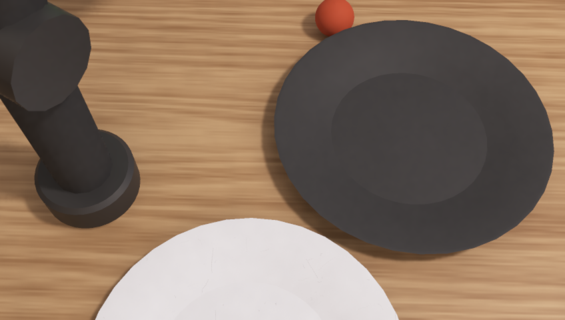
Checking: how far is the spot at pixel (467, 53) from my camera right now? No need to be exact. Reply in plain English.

That's 60 cm.

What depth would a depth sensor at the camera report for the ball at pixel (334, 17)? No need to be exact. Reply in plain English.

The camera is 60 cm from the ball at pixel (334, 17).

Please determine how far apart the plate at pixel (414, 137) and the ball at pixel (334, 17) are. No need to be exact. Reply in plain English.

Approximately 14 cm.

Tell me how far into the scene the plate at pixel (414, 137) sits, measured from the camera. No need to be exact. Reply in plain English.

Maybe 57 cm.

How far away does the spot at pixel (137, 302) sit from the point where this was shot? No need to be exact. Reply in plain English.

The spot at pixel (137, 302) sits about 48 cm away.

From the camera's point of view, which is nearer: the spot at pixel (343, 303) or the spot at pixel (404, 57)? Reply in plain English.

Going with the spot at pixel (343, 303).

